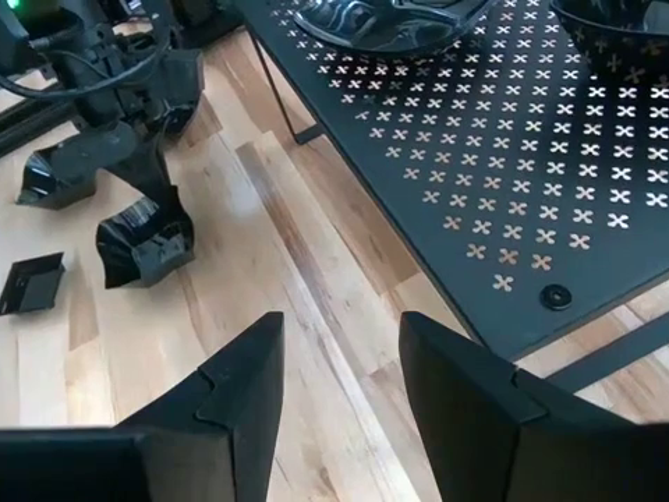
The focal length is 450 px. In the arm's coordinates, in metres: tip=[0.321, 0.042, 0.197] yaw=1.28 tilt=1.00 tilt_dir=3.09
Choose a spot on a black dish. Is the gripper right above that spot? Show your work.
Black dish: at (385, 28)
Going straight down, the gripper lands at: (441, 465)
Offset right in the image ≈ 0.019 m, ignoring height (the point only appears left of the landing spot because of the viewpoint)
Offset up in the image ≈ 0.182 m
Image right, in the arm's axes = (cos(yaw), sin(yaw)) = (cos(1.28), sin(1.28)) = (0.287, 0.958)
Image up, in the arm's axes = (-sin(yaw), cos(yaw)) = (-0.958, 0.287)
Move = offset right * image right + offset up * image up = 0.019 * (0.287, 0.958) + 0.182 * (-0.958, 0.287) = (-0.169, 0.070) m
Target = tip + move = (0.321, 0.042) + (-0.169, 0.070) = (0.152, 0.112) m
Length of the move = sqrt((-0.169)^2 + 0.070^2) = 0.183 m
Lined up (within 0.02 m)? 0.183 >= 0.02, so no
